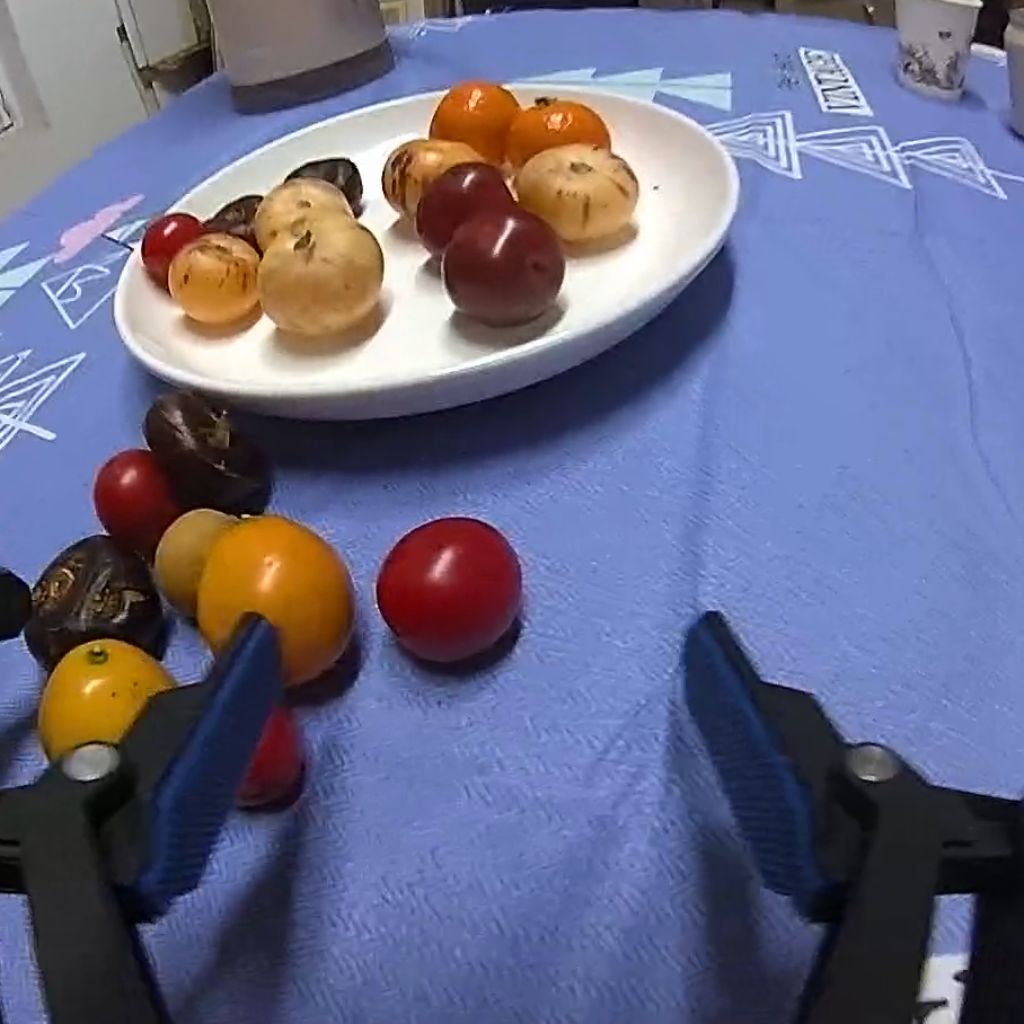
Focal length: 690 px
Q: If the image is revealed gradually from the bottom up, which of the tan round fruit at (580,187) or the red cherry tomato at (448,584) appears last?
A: the tan round fruit
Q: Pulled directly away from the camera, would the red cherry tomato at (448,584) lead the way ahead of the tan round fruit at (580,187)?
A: no
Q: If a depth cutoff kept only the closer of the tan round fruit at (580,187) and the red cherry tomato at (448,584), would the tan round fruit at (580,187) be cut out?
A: yes
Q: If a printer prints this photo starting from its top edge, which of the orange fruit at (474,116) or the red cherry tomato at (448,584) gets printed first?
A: the orange fruit
